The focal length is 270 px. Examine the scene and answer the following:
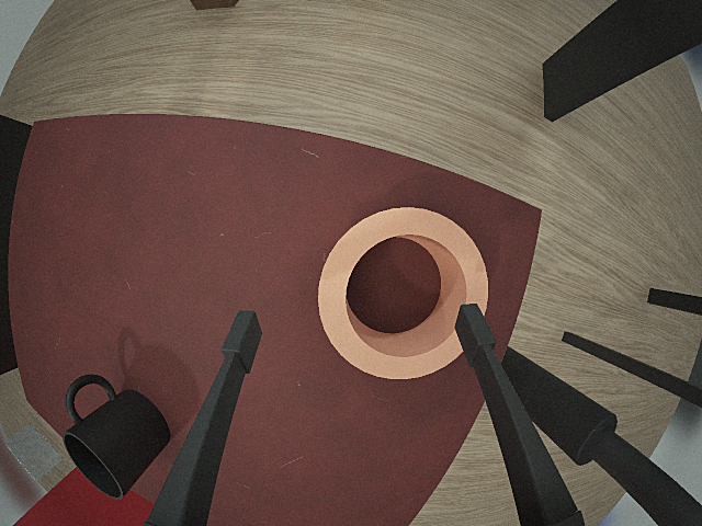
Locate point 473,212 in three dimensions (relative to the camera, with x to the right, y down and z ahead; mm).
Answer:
(100, -42, 206)

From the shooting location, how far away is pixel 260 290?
205 mm

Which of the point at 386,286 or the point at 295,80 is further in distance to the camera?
the point at 295,80

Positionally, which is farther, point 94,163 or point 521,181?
point 521,181

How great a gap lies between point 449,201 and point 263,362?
20.0 cm

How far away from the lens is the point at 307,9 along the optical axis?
89.4cm

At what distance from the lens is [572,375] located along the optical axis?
1047 mm

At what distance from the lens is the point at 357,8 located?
2.952ft

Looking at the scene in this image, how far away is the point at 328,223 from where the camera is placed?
0.203m

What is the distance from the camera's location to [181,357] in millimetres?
208

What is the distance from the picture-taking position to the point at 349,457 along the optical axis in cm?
21.8

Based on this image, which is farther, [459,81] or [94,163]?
[459,81]

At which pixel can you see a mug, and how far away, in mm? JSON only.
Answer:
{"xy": [116, 434], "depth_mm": 145}

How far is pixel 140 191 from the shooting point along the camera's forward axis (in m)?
0.197

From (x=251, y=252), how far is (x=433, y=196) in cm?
14.9

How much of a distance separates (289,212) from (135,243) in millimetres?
155

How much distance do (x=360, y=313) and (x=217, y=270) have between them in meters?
0.120

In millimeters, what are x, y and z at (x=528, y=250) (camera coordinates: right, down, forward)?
(158, -11, 209)
